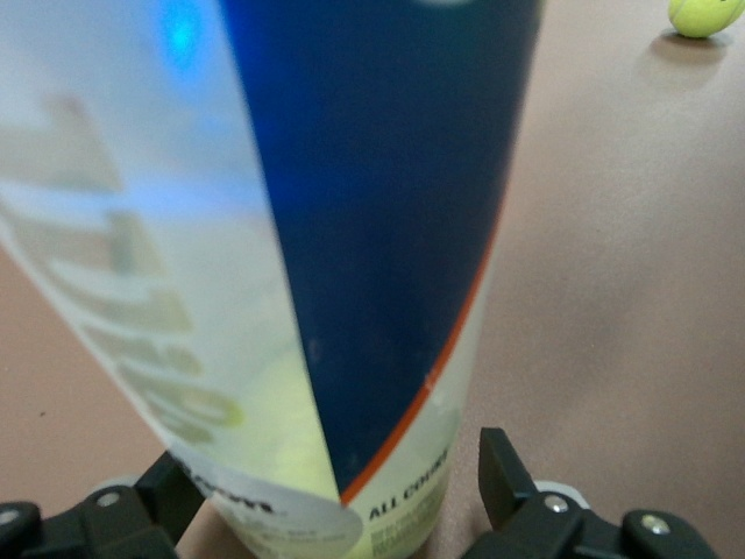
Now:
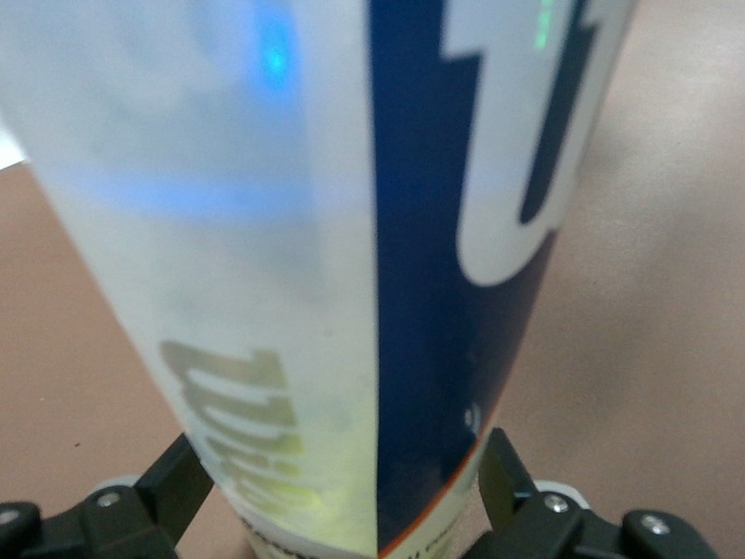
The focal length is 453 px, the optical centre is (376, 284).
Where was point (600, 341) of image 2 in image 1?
[603, 289]
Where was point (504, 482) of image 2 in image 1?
on the gripper
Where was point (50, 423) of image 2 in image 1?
[14, 392]
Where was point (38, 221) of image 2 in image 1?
hidden
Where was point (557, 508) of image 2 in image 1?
on the gripper
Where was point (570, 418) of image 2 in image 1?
[574, 368]
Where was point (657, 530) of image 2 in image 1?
on the gripper
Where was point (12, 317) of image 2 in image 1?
out of view
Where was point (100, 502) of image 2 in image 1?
on the gripper
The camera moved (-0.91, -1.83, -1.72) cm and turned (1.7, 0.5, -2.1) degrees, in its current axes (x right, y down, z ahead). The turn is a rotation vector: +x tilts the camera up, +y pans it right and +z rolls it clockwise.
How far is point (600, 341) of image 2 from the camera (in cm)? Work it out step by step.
In image 1: (603, 289)
Lens distortion: small
With the camera's turn undone = (603, 289) rotated by (-1.7, -0.5, 2.1) degrees = (598, 311)
Shift in y = 311 − 341 = -30 px
Pixels from centre = 311 − 284 = 27 px
Depth = (focal length × move down − pixels from centre × move ahead) / shift = (453 × (-1.83) − 27 × (-1.72)) / (-30) = (-828.99 − (-46.44)) / (-30) = -782.55 / (-30) = 26.1 cm
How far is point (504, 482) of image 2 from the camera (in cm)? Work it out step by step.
In image 1: it moves with the camera, so can't triangulate
Depth by eye ≈ 12.2 cm
